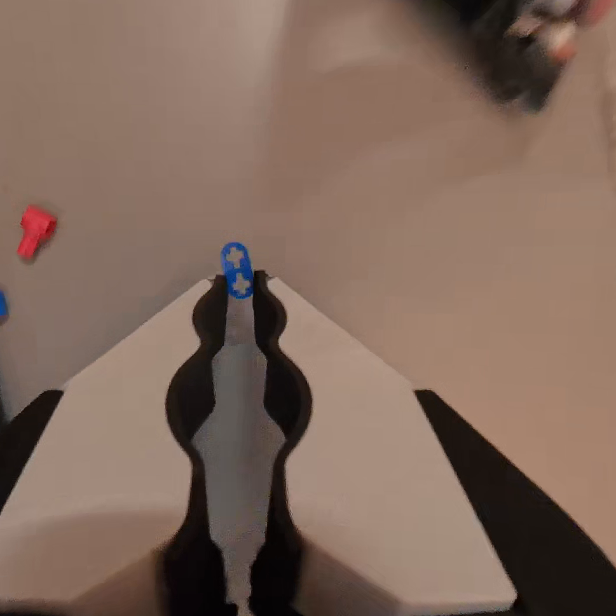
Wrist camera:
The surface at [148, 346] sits 10.1 cm from the camera.
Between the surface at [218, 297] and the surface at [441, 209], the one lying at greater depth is the surface at [441, 209].
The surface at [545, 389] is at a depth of 18.9 cm.
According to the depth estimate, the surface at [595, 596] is 6.7 cm from the camera.
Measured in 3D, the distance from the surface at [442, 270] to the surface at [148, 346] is 11.0 cm.
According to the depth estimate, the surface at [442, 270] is 18.4 cm from the camera.
